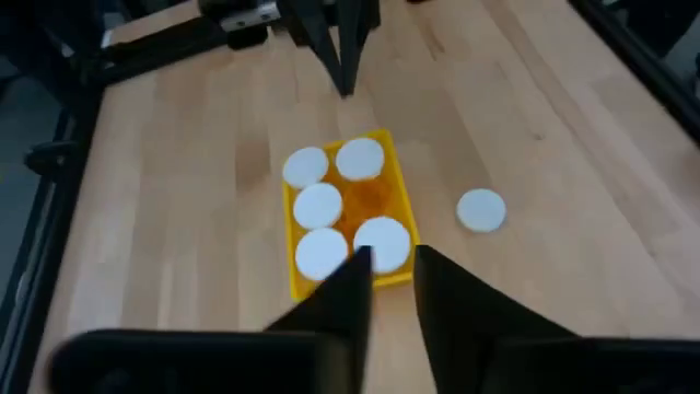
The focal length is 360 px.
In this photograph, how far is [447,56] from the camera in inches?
17.05

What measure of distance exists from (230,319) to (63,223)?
0.927 ft

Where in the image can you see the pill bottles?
[318,204]

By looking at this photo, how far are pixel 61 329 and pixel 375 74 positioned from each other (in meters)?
0.46

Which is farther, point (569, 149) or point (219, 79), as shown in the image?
point (219, 79)

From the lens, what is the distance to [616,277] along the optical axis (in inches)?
11.11

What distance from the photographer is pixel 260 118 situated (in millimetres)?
457

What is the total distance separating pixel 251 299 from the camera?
13.63 inches

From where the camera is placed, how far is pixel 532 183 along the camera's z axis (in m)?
0.34

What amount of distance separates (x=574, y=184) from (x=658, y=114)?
11.3 cm

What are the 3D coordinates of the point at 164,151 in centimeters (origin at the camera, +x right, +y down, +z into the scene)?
(-25.2, -6.7, 47.1)

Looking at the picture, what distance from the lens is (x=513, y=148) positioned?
0.36 meters

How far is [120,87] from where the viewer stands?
0.56 m

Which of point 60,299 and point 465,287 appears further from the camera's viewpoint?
point 60,299

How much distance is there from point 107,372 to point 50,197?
57.2 centimetres

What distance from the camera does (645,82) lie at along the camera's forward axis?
0.36m

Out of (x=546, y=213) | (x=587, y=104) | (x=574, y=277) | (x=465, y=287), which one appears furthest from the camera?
(x=587, y=104)

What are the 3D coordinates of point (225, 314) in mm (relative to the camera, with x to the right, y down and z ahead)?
(-124, 110, 344)
